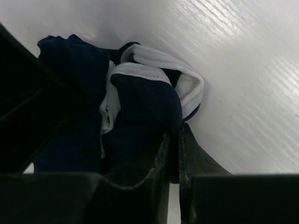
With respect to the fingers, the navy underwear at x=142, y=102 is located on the left.
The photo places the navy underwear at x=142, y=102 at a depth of 13.6 centimeters.
